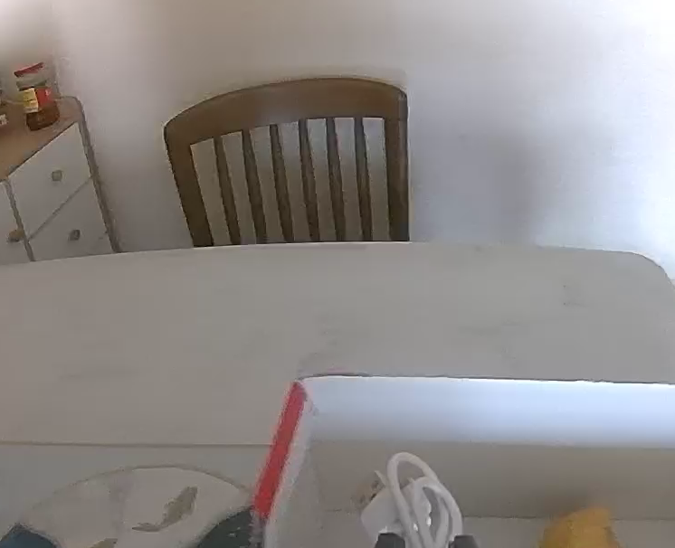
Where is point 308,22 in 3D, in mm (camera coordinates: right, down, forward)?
(-66, -485, 1234)

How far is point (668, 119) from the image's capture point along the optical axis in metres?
1.212

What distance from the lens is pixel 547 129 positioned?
4.176 ft

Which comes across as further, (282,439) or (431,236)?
(431,236)

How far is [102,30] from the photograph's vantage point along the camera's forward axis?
1.284 m

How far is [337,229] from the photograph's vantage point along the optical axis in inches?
54.22

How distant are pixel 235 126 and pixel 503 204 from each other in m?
0.562

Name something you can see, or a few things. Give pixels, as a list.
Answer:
- coiled white cable (421, 514)

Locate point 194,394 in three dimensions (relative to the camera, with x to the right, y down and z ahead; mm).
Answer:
(-119, 97, 545)

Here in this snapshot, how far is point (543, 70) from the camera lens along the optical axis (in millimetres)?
1212

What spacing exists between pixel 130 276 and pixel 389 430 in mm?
453

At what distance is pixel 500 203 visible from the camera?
1.369 m

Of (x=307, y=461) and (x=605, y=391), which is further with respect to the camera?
(x=307, y=461)

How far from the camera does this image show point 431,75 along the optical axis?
1.257 meters

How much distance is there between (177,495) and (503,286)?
13.91 inches

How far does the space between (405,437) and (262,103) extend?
983 mm

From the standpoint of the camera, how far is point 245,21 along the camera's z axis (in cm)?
124.7

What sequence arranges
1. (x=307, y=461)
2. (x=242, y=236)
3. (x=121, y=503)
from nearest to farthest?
(x=307, y=461) → (x=121, y=503) → (x=242, y=236)
